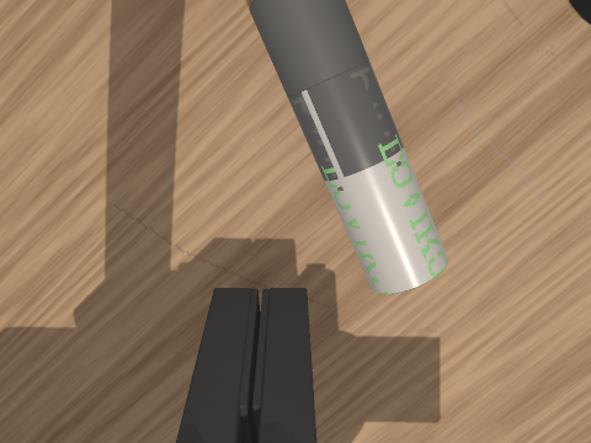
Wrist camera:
### From the tips of the fingers, how far forward along the approach axis is the spot at pixel x=452, y=311?
1.0 cm

### Which way is the battery @ x=352, y=139 from the fingertips, left or right, and how far?
Right by 1.9 cm

### distance gripper fingertips→the spot at pixel x=5, y=96?
7.7 cm

### Are you pointing at the spot at pixel x=452, y=311 closely enough that the miss is under 3.5 cm? (yes/no)
No

### Please report the distance between the fingertips and the spot at pixel x=264, y=225.
2.3 cm

